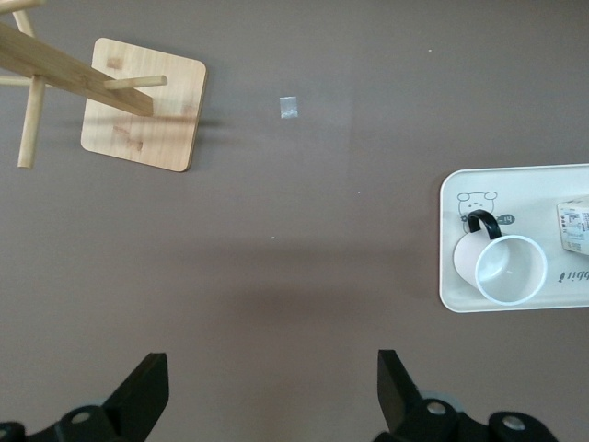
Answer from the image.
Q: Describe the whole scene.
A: A plain grey-brown surface is seen from above, with a wooden stand with pegs at the upper left and a white tray holding a mug and a small box at the right. A small pale piece of what looks like tape is stuck to the surface near the top. Two black gripper fingers reach in from the bottom edge.
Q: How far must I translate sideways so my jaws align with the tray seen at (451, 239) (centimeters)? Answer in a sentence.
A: The side-to-side move that centers the gripper on the tray seen at (451, 239) is 24.2 cm right.
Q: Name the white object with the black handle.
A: It is a mug.
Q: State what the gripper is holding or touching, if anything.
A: The gripper isn't visibly holding or touching anything; its fingers are open and the space between them is empty.
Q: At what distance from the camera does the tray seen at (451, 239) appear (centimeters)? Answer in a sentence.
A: Looking through the camera, the tray seen at (451, 239) is about 53.6 cm away.
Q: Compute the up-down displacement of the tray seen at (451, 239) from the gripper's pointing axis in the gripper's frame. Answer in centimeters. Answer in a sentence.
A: The vertical component of the tray seen at (451, 239)'s offset from the gripper axis, in the wrist image, is 0.7 cm up.
